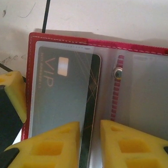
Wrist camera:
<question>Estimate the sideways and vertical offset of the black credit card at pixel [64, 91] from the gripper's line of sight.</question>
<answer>1.5 centimetres left, 1.0 centimetres up.</answer>
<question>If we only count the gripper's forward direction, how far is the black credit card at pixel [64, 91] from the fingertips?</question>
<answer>2.1 centimetres.</answer>
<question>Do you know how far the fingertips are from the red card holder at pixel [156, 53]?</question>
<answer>5.2 centimetres.</answer>
